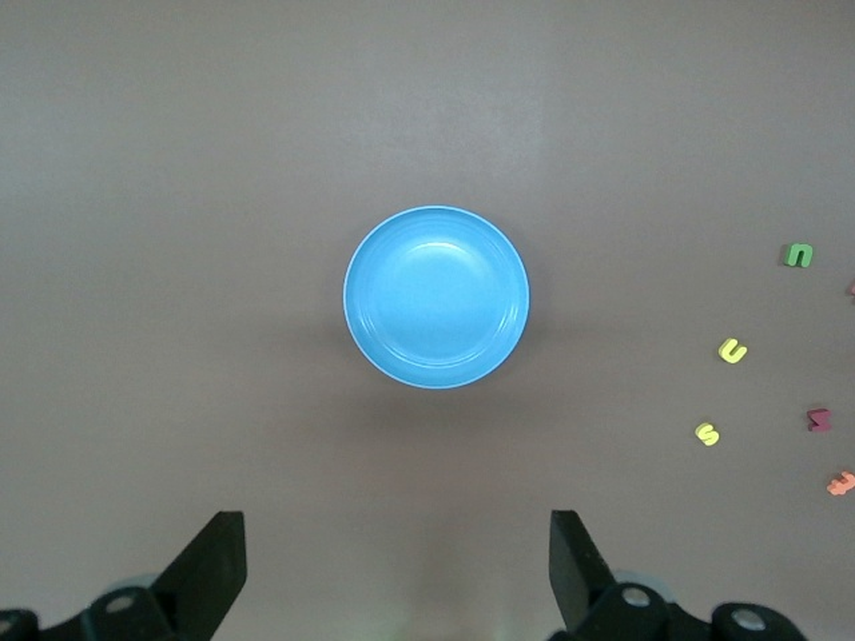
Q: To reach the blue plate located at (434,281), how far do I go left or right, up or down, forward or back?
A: right by 13 mm, then up by 76 mm, then forward by 412 mm
